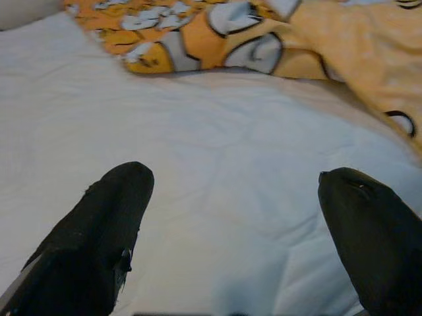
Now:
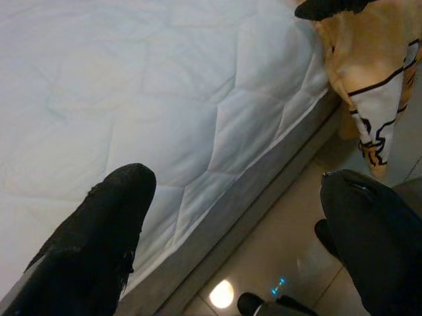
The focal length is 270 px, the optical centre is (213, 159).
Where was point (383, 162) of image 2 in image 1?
out of view
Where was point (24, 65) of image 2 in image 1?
[97, 150]
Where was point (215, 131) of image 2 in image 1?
[282, 284]
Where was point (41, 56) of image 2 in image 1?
[115, 144]
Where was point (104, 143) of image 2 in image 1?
[143, 265]
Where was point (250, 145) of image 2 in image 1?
[324, 309]
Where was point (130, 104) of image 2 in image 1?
[187, 222]
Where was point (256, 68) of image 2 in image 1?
hidden
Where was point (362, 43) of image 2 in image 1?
out of view
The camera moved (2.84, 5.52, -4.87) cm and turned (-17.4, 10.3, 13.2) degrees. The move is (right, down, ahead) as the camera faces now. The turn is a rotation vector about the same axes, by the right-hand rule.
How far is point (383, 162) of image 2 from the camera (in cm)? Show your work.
Same point in image 1: out of view, so can't triangulate
Depth ≈ 44.9 cm
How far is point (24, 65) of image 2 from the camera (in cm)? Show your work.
Same point in image 1: (97, 150)
Lens distortion: small
With the camera's turn undone = (97, 150) rotated by (17.4, -10.3, -13.2) degrees = (18, 98)
Shift in y = 98 − 65 = 33 px
Pixels from centre = 98 − 159 = -61 px
Depth = (focal length × move down − pixels from centre × move ahead) / shift = (270 × 5.52 − (-61) × (-4.87)) / 33 = (1490.4 − 297.07) / 33 = 1193.33 / 33 = 36.2 cm
